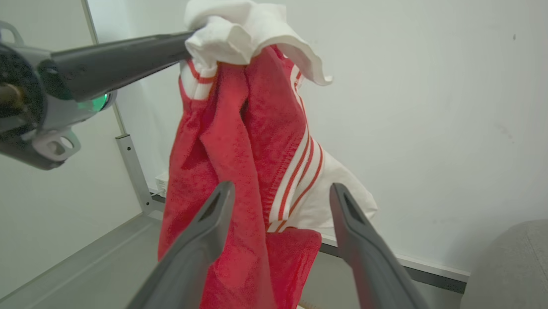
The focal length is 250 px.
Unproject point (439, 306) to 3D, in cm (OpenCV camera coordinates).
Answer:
(41.1, 37.7, 54.6)

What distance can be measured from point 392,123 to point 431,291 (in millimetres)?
464

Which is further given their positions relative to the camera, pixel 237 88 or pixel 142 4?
pixel 142 4

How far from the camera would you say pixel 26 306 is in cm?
60.8

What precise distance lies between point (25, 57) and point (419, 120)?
0.577 meters

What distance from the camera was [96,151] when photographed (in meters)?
0.764

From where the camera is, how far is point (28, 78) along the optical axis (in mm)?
115

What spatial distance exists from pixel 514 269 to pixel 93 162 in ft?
3.407

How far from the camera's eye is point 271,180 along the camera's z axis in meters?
0.144

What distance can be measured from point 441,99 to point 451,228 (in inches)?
12.04

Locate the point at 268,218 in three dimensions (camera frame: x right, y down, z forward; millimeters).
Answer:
(-5, 40, 147)

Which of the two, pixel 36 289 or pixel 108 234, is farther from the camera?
pixel 108 234

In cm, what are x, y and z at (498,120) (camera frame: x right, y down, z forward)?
(42.0, -6.5, 43.3)

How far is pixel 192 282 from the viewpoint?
0.210 ft

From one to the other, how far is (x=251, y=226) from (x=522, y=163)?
572 millimetres

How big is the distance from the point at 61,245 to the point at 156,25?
28.63 inches

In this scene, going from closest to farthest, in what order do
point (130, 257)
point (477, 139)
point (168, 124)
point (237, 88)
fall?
point (237, 88)
point (477, 139)
point (130, 257)
point (168, 124)

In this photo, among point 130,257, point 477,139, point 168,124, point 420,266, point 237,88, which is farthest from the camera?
point 168,124

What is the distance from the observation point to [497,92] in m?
0.422

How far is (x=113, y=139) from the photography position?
810mm

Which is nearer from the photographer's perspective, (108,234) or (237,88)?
(237,88)

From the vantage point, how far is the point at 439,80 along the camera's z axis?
18.33 inches

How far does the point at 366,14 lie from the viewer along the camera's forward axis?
19.45 inches
